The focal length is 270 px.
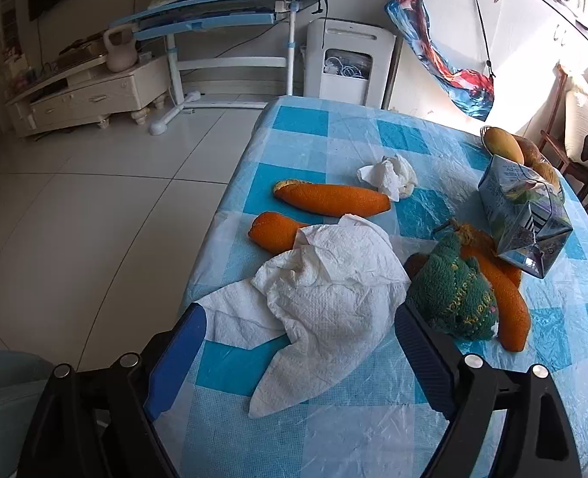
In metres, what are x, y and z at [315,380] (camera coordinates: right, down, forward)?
(0.010, 0.068, 0.114)

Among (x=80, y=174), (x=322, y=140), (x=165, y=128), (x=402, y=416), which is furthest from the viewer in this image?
(x=165, y=128)

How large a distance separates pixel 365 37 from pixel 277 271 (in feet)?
3.568

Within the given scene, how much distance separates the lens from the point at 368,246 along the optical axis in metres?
0.139

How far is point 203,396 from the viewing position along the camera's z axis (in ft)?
0.348

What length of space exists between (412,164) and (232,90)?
4.500 ft

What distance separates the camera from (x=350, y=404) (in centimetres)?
10.9

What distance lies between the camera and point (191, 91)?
129.6cm

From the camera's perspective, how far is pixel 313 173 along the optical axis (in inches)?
8.20

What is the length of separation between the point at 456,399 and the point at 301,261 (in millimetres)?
97

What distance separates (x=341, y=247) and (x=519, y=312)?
0.127 meters

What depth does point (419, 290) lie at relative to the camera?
5.11 inches

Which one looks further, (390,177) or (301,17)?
(301,17)

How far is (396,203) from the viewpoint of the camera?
0.639ft

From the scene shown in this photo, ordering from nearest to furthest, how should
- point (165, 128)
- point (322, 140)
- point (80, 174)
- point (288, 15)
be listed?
point (322, 140) < point (288, 15) < point (80, 174) < point (165, 128)

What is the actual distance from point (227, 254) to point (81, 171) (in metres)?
1.229

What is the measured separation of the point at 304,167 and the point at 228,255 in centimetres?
10.1

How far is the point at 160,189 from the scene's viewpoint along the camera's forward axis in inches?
32.38

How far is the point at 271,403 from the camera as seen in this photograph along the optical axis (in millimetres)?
107

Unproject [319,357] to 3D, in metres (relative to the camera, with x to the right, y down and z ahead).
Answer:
(0.012, 0.058, 0.121)

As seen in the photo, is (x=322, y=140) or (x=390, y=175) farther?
(x=322, y=140)

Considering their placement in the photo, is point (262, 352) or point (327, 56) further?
point (327, 56)

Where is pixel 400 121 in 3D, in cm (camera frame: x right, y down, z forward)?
(12.8, -14.2, 28.0)
